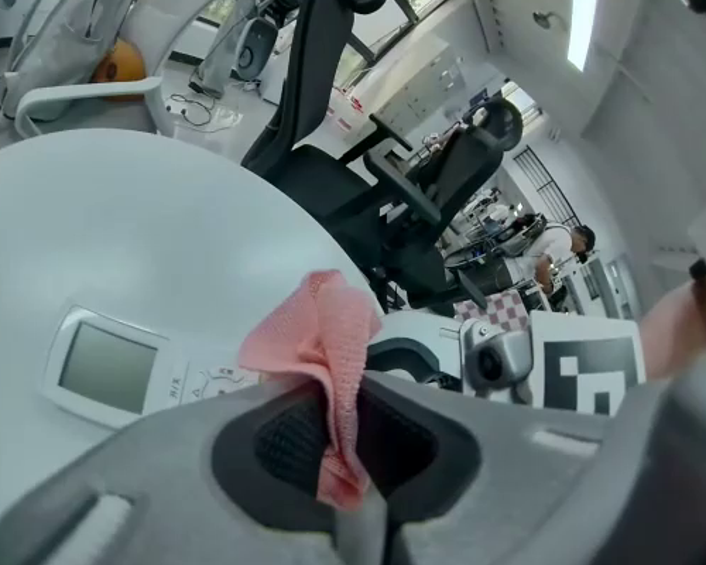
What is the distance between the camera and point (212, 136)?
1.032 metres

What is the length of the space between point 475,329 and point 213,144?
1.573 metres

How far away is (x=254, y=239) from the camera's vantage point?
0.588ft

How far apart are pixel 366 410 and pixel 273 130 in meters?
0.710

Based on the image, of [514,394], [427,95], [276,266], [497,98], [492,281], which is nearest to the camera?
[514,394]

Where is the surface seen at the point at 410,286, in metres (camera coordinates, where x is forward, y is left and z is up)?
(0.939, -0.255, -0.017)

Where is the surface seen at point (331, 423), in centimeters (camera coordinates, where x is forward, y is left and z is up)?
(9.1, 1.0, -6.6)

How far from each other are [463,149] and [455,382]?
868mm

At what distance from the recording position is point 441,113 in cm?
249.3

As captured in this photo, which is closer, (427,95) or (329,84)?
(329,84)

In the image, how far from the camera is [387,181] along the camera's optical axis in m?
0.410

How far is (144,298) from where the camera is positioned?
9.9cm

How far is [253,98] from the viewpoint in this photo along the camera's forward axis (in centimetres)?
148.8

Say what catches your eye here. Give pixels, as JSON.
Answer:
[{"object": "cloth", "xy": [314, 338]}, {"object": "remote", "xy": [108, 369]}]

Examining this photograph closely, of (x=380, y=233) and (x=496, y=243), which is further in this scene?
(x=496, y=243)

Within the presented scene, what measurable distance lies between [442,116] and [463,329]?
369.8 centimetres

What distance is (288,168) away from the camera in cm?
63.1

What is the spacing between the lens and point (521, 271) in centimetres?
149.3
